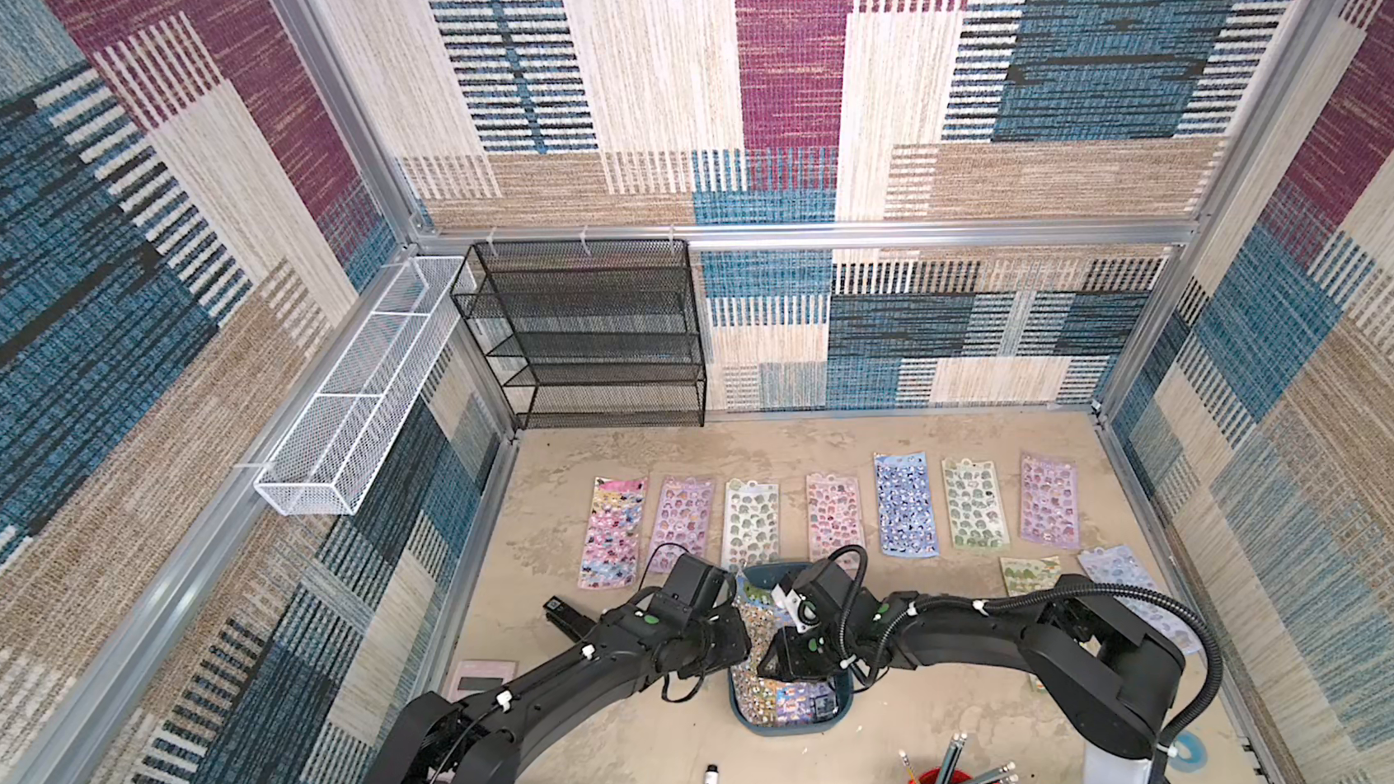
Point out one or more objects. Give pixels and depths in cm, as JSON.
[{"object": "white wire mesh basket", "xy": [336, 448], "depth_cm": 72.8}, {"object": "black wire shelf rack", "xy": [570, 333], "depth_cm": 112.1}]
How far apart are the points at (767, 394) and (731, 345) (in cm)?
13.5
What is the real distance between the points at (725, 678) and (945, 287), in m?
0.73
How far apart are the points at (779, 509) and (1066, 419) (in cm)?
60.3
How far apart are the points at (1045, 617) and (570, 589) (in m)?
0.73
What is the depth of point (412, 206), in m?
0.92
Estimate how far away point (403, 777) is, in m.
0.43
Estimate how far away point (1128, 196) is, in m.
0.94
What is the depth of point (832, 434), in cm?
120.0
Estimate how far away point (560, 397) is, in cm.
120.6
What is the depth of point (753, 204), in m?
0.94
